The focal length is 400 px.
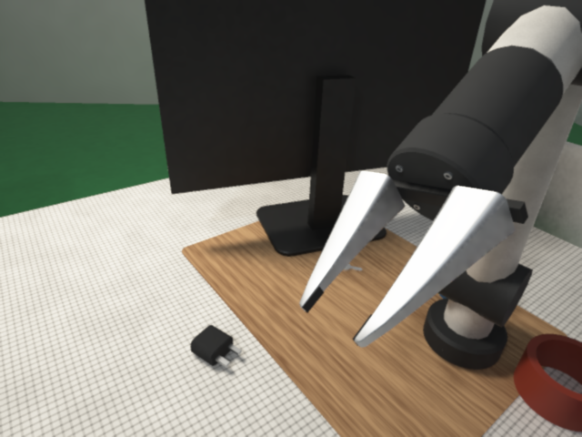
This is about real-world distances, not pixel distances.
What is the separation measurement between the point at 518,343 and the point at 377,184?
1.382 ft

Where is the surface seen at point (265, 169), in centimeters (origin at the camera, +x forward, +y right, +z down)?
(66.8, -4.4, -8.2)

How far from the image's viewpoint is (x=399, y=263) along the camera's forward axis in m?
0.674

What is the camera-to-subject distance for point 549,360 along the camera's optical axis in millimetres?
495

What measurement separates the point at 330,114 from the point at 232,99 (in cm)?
15.6

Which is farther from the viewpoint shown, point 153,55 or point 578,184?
point 578,184

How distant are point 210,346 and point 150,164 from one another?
7.461ft

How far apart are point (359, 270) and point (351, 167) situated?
195 millimetres

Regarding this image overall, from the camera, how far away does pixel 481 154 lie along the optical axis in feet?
0.707

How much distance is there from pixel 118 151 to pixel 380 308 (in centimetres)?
283.9

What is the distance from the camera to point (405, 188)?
0.249 meters

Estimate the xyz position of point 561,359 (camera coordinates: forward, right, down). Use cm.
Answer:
(48.8, 33.4, 17.4)

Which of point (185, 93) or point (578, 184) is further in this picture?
point (578, 184)

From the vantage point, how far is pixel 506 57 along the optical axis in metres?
0.248

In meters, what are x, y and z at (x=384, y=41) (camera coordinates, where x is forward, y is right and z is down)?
(0.626, 0.147, -0.280)

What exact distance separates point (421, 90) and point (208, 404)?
595mm

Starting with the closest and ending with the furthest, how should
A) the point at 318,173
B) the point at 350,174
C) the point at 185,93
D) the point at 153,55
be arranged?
the point at 153,55
the point at 185,93
the point at 318,173
the point at 350,174

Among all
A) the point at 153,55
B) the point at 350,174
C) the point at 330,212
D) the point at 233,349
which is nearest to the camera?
the point at 233,349

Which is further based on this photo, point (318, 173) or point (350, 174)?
point (350, 174)

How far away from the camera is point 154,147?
9.143 feet

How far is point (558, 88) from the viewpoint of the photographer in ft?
0.810

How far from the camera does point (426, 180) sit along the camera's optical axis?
23.9 centimetres

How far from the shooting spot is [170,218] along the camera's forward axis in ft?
2.550
